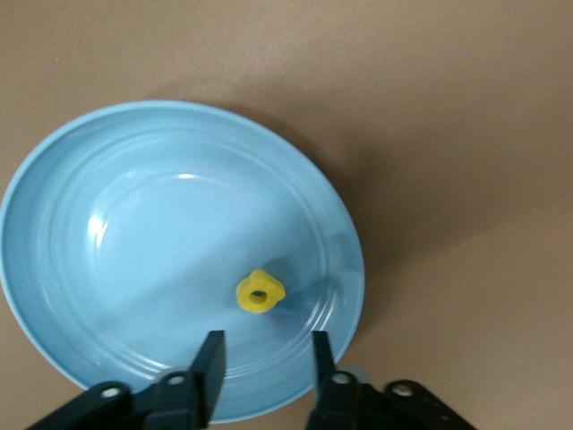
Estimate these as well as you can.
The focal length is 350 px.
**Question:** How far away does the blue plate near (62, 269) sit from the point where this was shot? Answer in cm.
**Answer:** 19.9 cm

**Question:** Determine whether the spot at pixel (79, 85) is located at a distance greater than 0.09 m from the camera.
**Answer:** Yes

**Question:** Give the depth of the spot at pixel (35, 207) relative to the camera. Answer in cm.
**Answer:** 18.1 cm

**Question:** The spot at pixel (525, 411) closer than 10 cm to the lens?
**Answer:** No

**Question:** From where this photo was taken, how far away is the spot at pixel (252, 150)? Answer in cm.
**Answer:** 17.3 cm

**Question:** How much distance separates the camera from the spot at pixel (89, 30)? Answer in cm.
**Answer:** 16.8 cm

